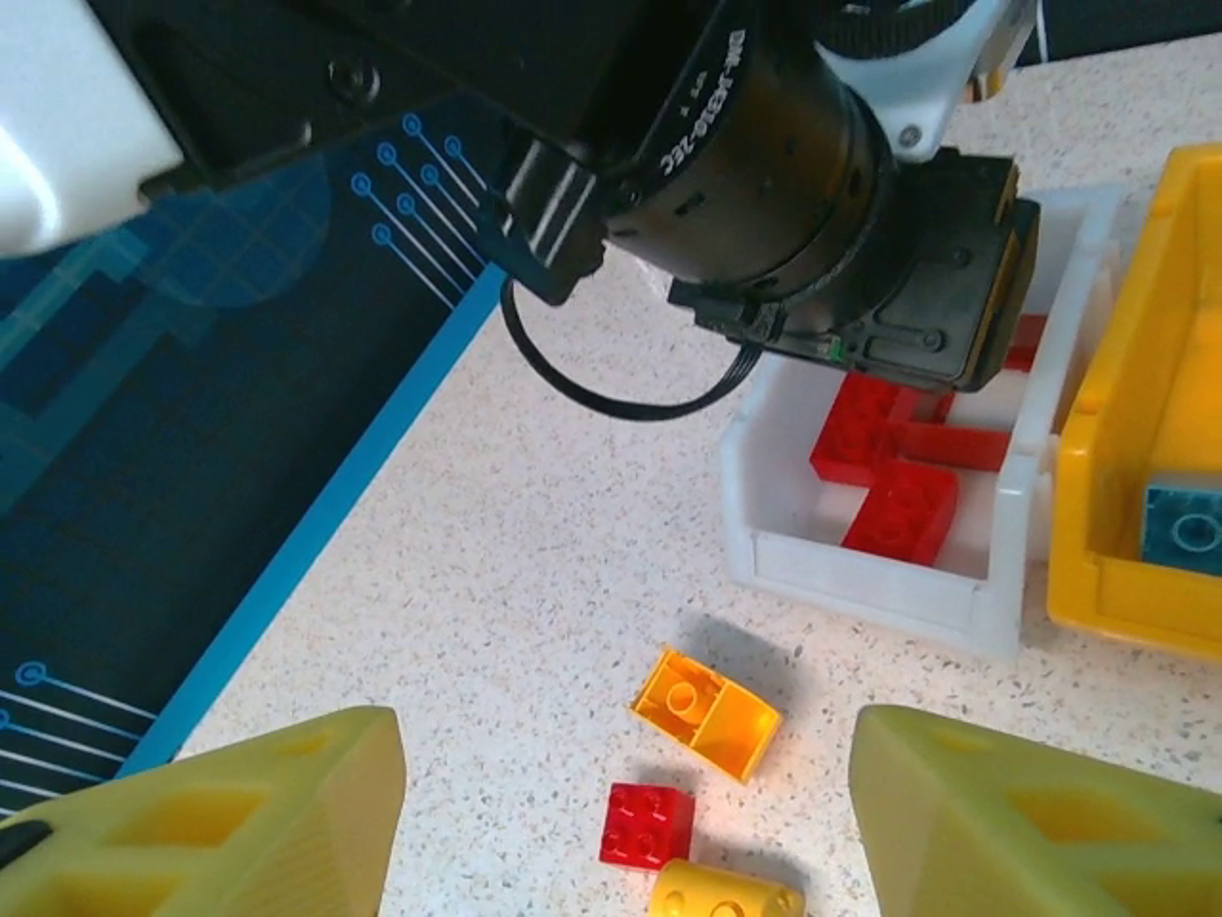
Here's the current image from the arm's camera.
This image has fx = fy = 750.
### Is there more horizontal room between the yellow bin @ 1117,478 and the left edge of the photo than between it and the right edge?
Yes.

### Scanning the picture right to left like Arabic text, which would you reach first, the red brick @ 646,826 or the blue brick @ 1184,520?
The blue brick.

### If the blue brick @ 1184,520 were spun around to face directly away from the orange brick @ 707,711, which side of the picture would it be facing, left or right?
Right.

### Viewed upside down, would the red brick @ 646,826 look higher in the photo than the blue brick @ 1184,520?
Yes.

